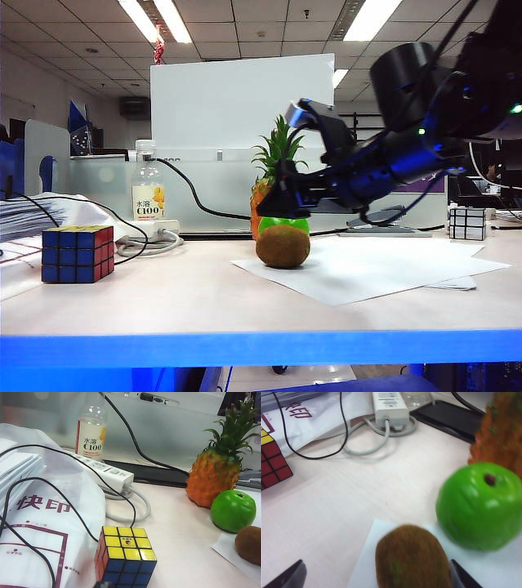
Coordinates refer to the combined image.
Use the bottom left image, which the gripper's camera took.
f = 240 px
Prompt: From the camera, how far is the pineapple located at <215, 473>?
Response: 0.485 m.

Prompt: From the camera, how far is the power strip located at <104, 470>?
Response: 0.477 m.

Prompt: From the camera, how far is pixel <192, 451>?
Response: 0.739 m.

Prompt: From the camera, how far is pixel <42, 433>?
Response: 0.458 m.

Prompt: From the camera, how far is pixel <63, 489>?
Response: 0.397 m.

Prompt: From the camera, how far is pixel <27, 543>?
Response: 0.274 m.

